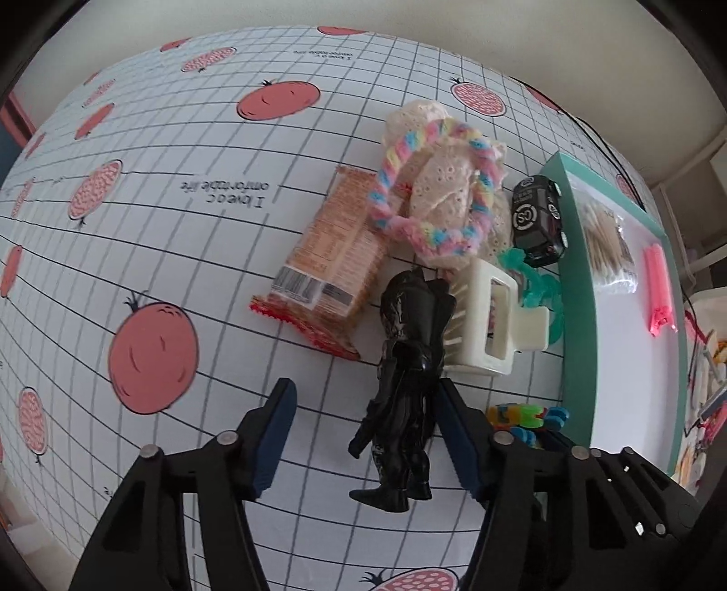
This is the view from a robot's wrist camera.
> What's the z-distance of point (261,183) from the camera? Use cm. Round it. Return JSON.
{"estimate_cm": 15}
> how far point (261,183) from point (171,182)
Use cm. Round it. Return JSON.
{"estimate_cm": 7}
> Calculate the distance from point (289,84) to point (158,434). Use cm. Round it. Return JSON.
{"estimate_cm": 28}
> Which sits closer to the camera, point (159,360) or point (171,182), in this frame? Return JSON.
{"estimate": "point (159,360)"}
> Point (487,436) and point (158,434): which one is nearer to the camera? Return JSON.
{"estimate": "point (487,436)"}
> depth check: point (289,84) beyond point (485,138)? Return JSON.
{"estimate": true}
